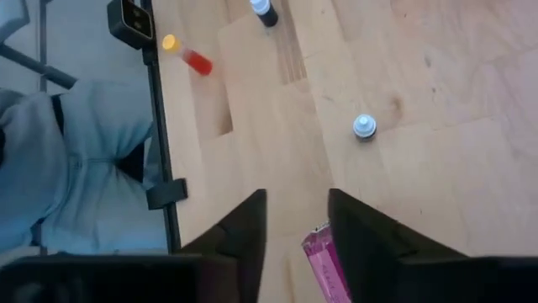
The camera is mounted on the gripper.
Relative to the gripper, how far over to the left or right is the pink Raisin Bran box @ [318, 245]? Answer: 1.4 centimeters right.
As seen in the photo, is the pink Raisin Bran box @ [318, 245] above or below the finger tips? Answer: Below.
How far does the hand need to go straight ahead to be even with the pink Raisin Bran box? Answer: About 1.7 centimeters.
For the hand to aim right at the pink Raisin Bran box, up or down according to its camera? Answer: Down.
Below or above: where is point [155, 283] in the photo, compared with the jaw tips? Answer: Below.
